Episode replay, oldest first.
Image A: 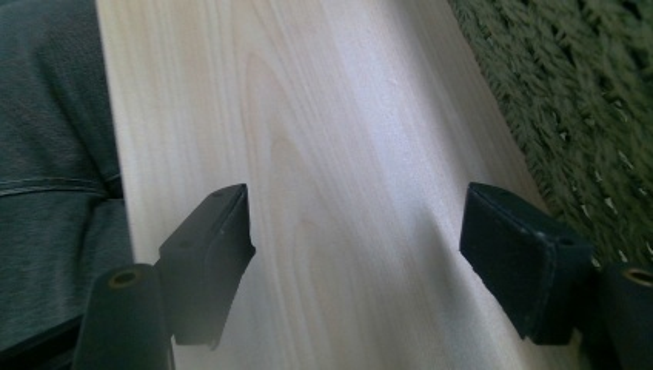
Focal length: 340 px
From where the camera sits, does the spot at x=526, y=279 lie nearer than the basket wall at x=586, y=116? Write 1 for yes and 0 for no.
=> 1
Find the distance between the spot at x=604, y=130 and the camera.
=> 9.0 cm
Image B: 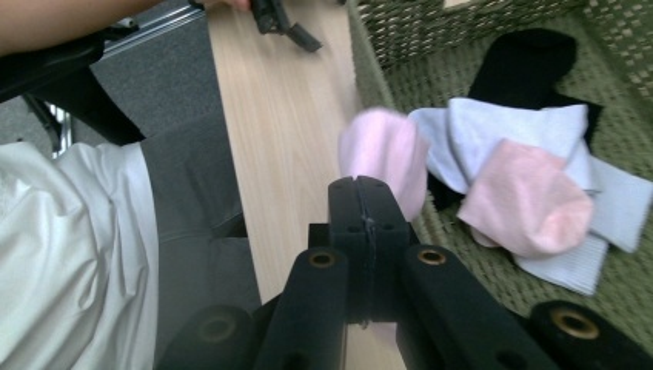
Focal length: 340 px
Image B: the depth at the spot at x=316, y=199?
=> 35.7 cm
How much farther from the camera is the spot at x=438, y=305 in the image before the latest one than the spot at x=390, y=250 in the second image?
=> 4.2 cm
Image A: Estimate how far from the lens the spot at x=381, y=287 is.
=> 12.7 cm
